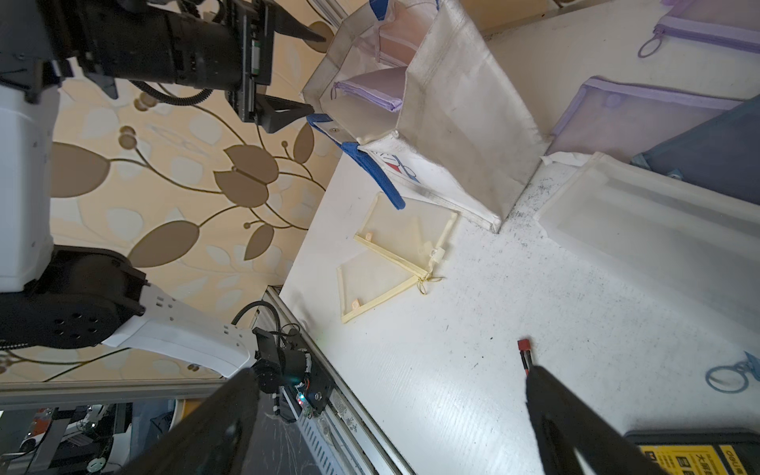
For alignment with the black case at x=699, y=437, how should the TCP move sideways and vertically in the tool frame? A rough figure will do. Spell it out. twenty-five centimetres right, fourteen centimetres down
depth from camera for the black case at x=699, y=437
A rough figure will do. Spell it out. twenty-one centimetres
